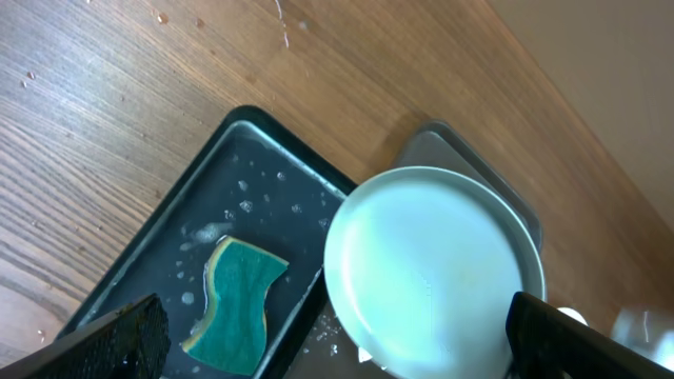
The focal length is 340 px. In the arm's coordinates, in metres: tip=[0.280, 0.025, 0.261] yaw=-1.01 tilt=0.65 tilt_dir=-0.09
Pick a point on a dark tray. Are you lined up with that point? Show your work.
Dark tray: pixel (454, 139)
Going straight down, the gripper lands at: (223, 233)
Offset right in the image ≈ 0.295 m
Offset up in the image ≈ 0.123 m
Image right, in the arm's axes = (cos(yaw), sin(yaw)) = (cos(-1.01), sin(-1.01)) = (0.532, -0.847)
Image up, in the arm's axes = (-sin(yaw), cos(yaw)) = (0.847, 0.532)
Move = offset right × image right + offset up × image up = 0.295 × (0.532, -0.847) + 0.123 × (0.847, 0.532) = (0.261, -0.184) m
Goal = tip + move = (0.280, 0.025) + (0.261, -0.184) = (0.541, -0.159) m
Distance to move = √(0.261² + (-0.184)²) = 0.319 m
Lined up (within 0.02 m)? 0.319 ≥ 0.02, so no
